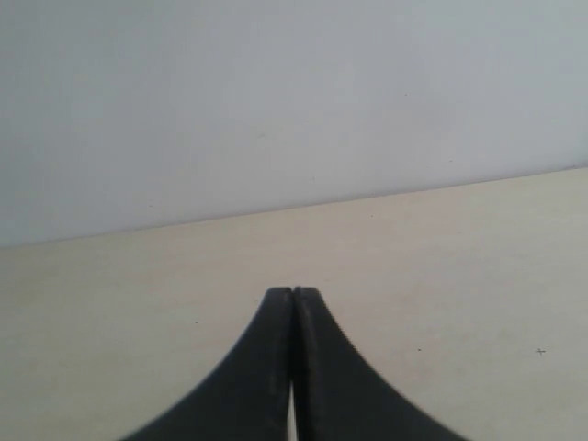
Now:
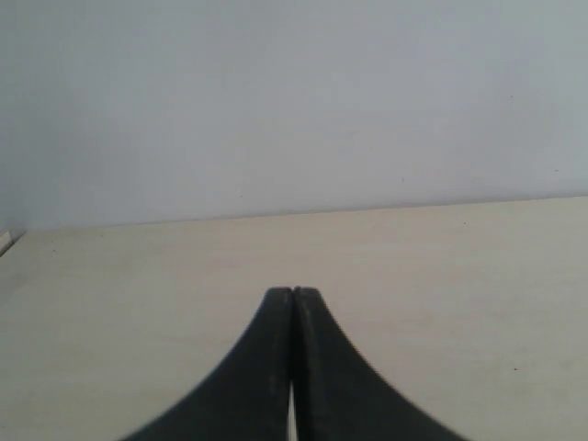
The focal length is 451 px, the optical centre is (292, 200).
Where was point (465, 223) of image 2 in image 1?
[372, 216]
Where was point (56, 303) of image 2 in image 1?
out of view
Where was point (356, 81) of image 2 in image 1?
[258, 83]
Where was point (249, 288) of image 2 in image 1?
[161, 300]
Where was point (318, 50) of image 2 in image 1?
[218, 54]
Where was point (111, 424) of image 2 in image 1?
out of view
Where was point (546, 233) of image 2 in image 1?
[443, 219]
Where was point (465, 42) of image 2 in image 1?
[359, 44]
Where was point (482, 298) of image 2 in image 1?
[389, 285]
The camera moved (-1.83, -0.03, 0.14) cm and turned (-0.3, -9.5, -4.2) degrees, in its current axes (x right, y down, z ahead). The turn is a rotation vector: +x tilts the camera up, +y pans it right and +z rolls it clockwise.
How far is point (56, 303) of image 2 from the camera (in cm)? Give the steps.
Same point in image 1: out of view, so can't triangulate
Estimated depth ≈ 51.9 cm
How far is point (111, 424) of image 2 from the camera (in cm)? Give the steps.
Same point in image 1: out of view, so can't triangulate
Estimated depth ≈ 36.3 cm
